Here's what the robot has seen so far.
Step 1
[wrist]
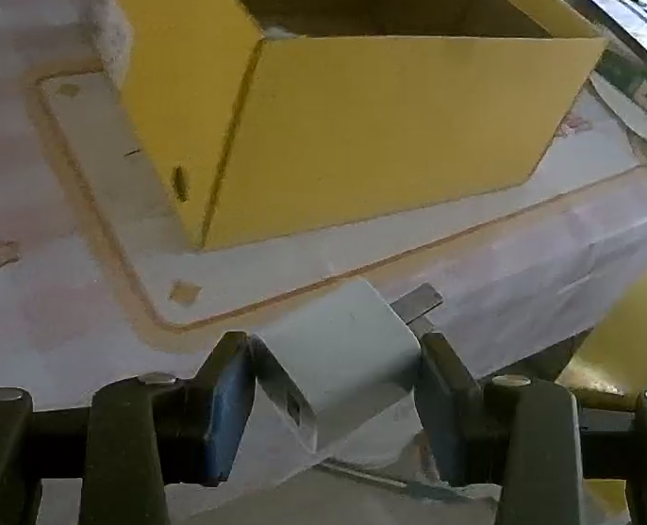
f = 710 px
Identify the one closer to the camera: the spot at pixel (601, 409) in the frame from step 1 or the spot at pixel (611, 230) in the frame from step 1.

spot at pixel (601, 409) in the frame from step 1

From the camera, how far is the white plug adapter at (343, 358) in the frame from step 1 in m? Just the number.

0.133

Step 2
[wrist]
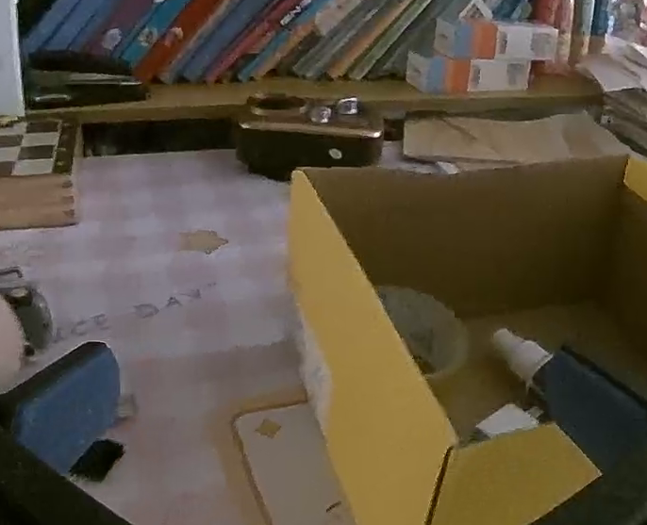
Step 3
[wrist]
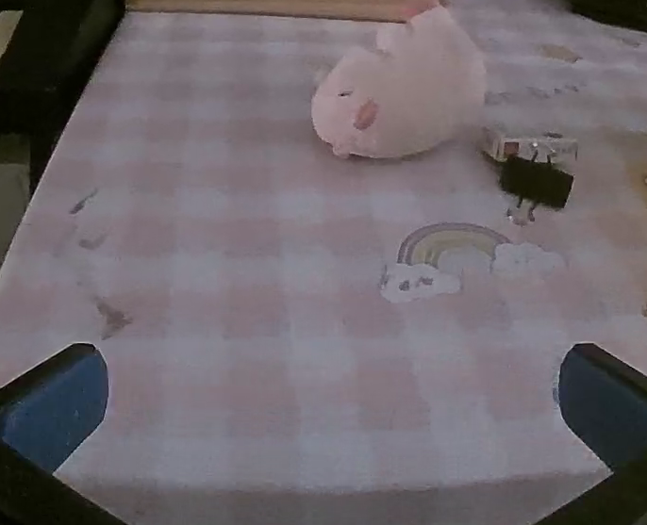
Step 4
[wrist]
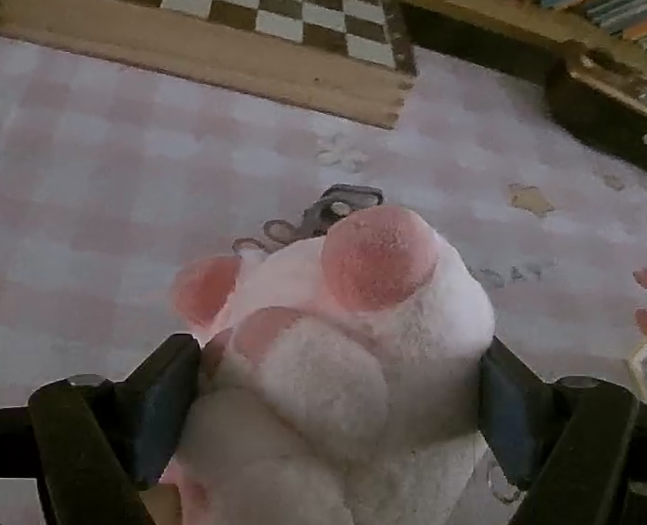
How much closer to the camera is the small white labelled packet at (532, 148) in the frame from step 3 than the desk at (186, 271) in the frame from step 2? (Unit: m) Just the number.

0.066

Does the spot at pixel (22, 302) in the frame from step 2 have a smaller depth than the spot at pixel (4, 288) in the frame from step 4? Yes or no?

No.

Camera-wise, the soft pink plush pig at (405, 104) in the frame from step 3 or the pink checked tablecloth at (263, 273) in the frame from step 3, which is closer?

pink checked tablecloth

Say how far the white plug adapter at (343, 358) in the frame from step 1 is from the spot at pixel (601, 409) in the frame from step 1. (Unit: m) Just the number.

0.049

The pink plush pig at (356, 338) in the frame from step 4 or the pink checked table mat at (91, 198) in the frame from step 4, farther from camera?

pink checked table mat

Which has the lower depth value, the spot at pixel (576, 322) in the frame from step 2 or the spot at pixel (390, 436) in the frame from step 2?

spot at pixel (390, 436) in the frame from step 2

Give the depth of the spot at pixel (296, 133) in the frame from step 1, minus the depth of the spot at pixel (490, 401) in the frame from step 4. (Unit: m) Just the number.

0.169

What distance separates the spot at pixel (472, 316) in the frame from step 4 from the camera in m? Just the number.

0.131

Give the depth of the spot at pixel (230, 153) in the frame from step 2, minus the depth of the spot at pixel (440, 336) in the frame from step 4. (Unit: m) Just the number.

0.561

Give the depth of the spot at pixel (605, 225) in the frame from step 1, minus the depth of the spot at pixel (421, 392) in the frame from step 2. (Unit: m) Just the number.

0.224

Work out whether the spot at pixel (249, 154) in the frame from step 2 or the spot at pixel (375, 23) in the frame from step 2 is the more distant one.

spot at pixel (375, 23) in the frame from step 2

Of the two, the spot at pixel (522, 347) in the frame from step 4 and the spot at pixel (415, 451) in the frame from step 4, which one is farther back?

spot at pixel (522, 347) in the frame from step 4

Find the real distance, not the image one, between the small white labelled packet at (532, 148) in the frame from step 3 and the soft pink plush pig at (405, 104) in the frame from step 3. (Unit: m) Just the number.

0.105

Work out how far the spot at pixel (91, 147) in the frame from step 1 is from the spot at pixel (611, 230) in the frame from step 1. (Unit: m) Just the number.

0.334

